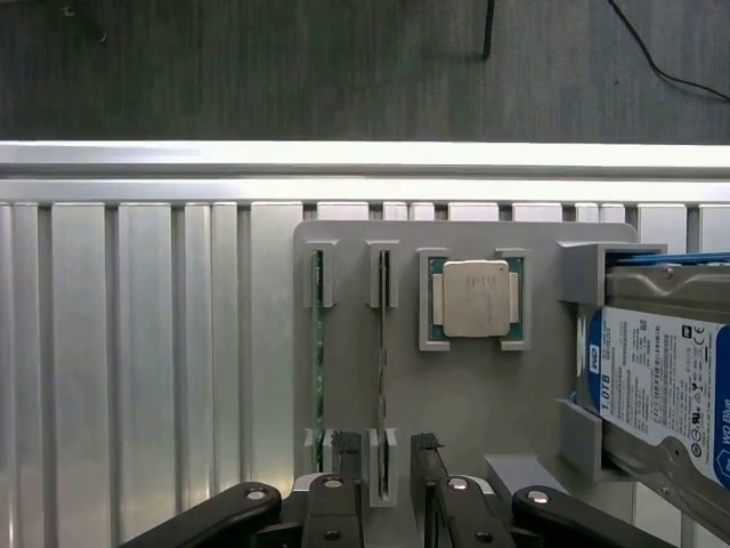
**Question:** Distance of the hard drive at 667,384 from the lens? I need it in m. Answer in a sentence.
**Answer:** It's about 0.189 meters away.

**Question:** What's the camera depth reading for the processor chip at 477,298? I need it in m. Answer in a sentence.
**Answer:** I'd say 0.254 meters.

**Question:** How far away does the ram at 383,341 sit from the point where this was shot? I need it in m. Answer in a sentence.
**Answer:** It's roughly 0.241 meters from the lens.

**Question:** What's the 3D distance the grey holder at 342,235 to the hard drive at 667,384? I need it in m. Answer in a sentence.
**Answer:** That's roughly 0.176 meters.

**Question:** What depth does the camera see the ribbed metal table at 114,365 at? I need it in m. Tell me briefly.
**Answer:** Close to 0.270 meters.

**Question:** How much distance separates the camera from the point at 495,246? I need it in m. Answer in a sentence.
**Answer:** Its depth is about 0.268 meters.

**Question:** In this picture, how far from the camera is the grey holder at 342,235? I need it in m. Tell me briefly.
**Answer:** Approximately 0.266 meters.

